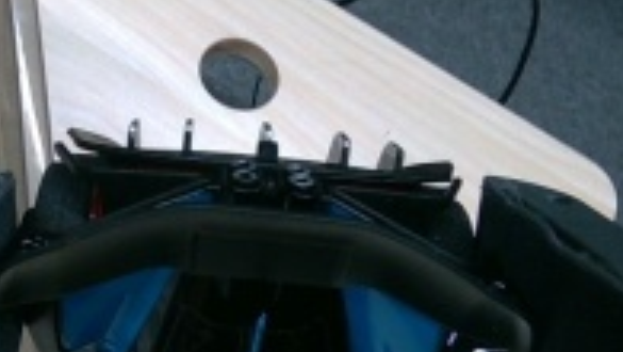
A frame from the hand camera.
more distant: the point at (388,75) or the point at (247,248): The point at (388,75).
the point at (337,264) distance from viewpoint: 7.8 cm.
depth reading for the point at (225,350): 8.9 cm.
the point at (305,36) observed depth: 44.3 cm.
the point at (260,68) depth value: 42.6 cm.
measured depth of the point at (535,17): 141.6 cm.
